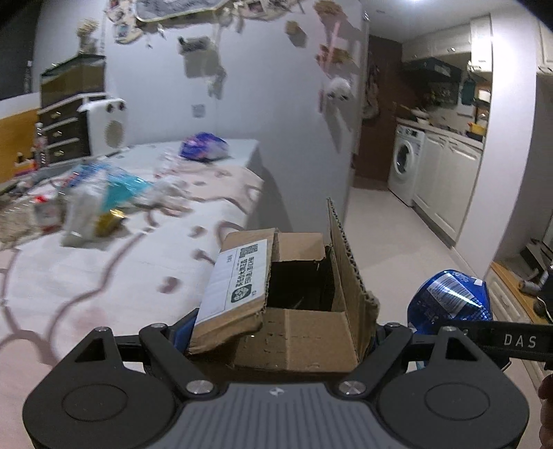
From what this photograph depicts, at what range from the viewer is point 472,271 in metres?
1.43

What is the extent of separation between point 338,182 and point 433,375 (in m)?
1.14

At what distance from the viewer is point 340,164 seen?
1066mm

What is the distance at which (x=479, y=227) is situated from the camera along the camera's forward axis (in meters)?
1.36

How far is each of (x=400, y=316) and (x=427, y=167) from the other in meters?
1.63

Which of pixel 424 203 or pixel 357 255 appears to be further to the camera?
pixel 424 203

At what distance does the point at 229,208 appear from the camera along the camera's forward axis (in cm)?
38.9

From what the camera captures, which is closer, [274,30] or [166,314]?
[166,314]

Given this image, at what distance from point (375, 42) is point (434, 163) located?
175.7 cm

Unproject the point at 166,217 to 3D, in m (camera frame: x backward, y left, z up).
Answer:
(-0.351, 0.159, 0.051)

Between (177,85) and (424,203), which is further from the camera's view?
(424,203)

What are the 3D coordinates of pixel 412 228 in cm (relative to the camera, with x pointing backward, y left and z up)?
(-206.7, -122.4, 21.5)

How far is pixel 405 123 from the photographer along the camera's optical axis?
7.795 ft

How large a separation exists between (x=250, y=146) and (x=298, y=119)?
11.66 inches

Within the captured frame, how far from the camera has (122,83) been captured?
0.84 meters

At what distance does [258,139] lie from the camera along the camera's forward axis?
1.02 m

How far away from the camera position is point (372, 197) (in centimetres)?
263.5

